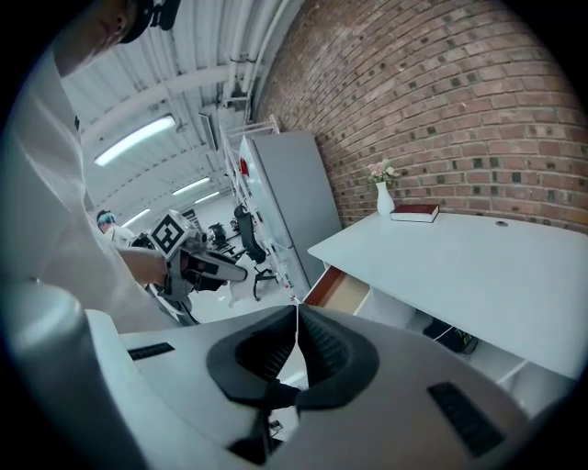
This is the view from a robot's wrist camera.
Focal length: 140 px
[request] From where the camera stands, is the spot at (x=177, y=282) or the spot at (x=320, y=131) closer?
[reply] the spot at (x=177, y=282)
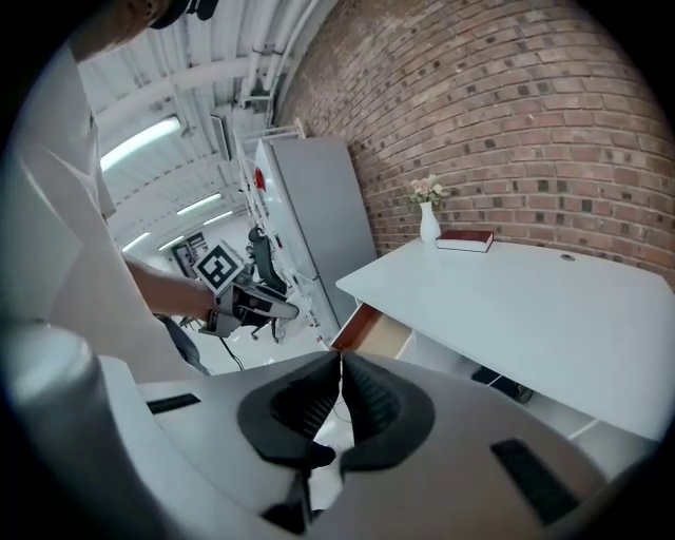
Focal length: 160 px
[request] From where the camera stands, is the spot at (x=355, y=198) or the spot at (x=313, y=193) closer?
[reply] the spot at (x=313, y=193)
